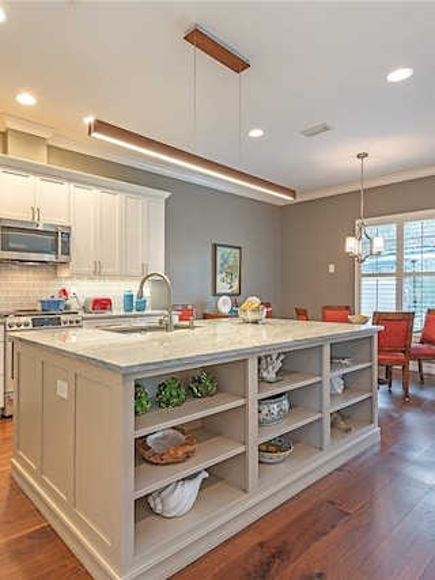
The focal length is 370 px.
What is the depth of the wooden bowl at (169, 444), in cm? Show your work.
Edges: (137, 454), (196, 440)
Real size: about 29.8 cm
Size in pixels = sqrt((196 - 137)^2 + (454 - 440)^2) = 61 px
Depth = focal length * real size / size in pixels = 370 * 29.8 / 61 = 180.8 cm
